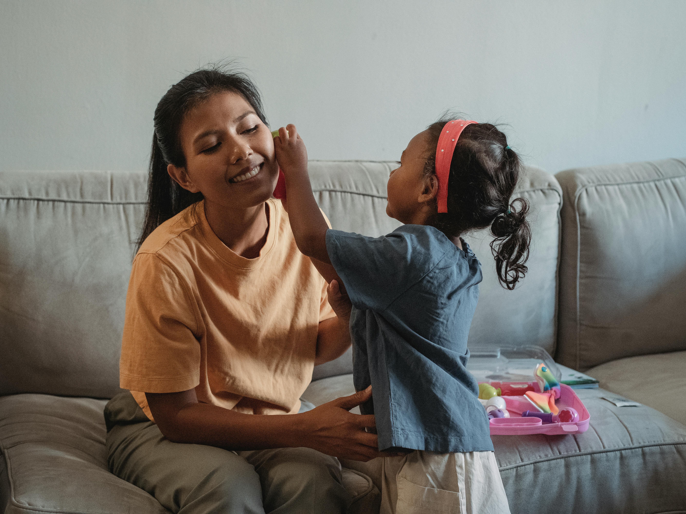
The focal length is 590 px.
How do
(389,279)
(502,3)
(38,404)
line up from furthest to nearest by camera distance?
(502,3) → (38,404) → (389,279)

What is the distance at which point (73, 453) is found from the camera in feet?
3.79

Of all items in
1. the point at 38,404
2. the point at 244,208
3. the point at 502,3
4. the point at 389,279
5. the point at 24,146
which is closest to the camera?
the point at 389,279

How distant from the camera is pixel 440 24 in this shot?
2.04 m

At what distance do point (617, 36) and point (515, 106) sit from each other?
1.65 feet

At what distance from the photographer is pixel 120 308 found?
146 centimetres

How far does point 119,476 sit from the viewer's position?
112 centimetres

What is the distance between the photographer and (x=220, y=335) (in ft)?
3.61

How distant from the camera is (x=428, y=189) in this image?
1.03 metres

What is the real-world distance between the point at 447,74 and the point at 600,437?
4.32 feet

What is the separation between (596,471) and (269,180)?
2.99 ft

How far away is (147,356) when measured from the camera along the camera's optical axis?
1005mm

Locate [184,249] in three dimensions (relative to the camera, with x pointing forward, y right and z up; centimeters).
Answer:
(108, -29, 1)

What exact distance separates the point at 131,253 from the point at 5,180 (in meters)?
0.34

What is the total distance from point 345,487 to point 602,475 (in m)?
0.57

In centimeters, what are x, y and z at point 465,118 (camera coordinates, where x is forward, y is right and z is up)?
(203, 42, 47)

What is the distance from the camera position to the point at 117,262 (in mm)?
1476

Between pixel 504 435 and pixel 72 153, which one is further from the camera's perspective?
pixel 72 153

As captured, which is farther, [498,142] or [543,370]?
[543,370]

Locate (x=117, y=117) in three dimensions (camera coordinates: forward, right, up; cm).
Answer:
(178, -68, 42)

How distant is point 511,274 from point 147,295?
1032 mm

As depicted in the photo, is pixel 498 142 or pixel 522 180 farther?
pixel 522 180

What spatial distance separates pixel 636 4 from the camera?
2.25m
